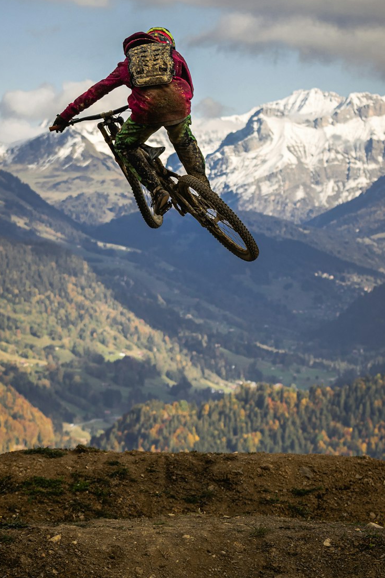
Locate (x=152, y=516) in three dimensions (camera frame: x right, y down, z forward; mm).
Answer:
(-905, 5104, 16600)

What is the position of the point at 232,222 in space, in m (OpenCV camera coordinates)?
(0.83, -1.39, 15.33)

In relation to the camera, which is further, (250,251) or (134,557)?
(250,251)

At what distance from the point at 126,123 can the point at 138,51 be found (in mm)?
1621

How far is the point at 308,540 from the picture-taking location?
43.3 feet

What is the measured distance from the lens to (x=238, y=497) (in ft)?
57.2

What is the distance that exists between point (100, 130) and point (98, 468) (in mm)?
8141

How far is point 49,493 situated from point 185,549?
472 centimetres

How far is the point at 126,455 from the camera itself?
19.0 m

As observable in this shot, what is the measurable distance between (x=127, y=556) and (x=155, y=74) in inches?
356

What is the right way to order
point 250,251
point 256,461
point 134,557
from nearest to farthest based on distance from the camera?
point 134,557, point 250,251, point 256,461

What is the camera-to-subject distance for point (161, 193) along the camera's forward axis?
1566 cm

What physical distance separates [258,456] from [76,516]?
530 cm

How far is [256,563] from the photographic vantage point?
1269 cm

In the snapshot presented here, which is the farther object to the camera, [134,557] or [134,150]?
[134,150]

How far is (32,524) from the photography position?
14238mm

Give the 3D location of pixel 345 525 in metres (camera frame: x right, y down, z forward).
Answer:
(2.99, 4.60, 14.48)

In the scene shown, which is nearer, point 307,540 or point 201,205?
point 307,540

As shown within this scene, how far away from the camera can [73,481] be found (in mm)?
17236

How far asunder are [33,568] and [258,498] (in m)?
6.91

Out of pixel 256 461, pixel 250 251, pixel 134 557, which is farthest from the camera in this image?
pixel 256 461

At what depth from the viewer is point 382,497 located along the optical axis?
17824 mm

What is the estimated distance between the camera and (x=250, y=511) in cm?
1690
